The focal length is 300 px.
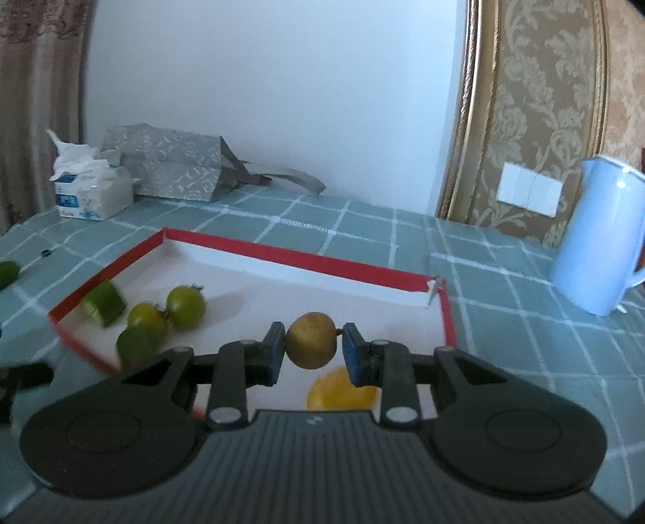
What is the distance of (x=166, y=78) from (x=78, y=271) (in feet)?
2.380

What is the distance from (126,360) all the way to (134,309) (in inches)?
1.85

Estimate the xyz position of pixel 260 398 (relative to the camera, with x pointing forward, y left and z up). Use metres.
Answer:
(0.192, 0.037, -0.100)

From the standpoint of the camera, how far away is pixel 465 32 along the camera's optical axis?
436 millimetres

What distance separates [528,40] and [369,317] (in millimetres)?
696

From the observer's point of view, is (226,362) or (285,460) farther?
(226,362)

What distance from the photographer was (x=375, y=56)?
0.596m

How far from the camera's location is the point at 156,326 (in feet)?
0.669

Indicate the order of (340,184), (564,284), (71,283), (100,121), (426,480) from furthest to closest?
(100,121) > (340,184) > (564,284) > (71,283) > (426,480)

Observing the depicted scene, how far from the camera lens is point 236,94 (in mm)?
710

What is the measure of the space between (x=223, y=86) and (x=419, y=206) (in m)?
0.620

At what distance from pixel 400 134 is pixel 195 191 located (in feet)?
1.596

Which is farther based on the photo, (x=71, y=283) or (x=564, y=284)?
(x=564, y=284)

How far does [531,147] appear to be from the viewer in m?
0.514

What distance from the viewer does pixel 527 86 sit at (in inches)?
17.95

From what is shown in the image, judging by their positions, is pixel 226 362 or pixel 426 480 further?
pixel 226 362

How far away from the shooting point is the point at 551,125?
475 mm

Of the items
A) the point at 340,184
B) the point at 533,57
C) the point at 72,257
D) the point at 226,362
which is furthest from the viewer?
the point at 340,184

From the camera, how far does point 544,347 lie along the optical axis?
0.253 metres

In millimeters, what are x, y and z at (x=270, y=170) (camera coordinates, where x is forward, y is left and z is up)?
(594, 87, 174)

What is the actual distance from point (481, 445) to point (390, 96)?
73.8 centimetres

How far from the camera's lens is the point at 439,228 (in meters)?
0.527

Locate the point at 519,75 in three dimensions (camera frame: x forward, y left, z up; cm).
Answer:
(45.1, -45.0, 39.4)
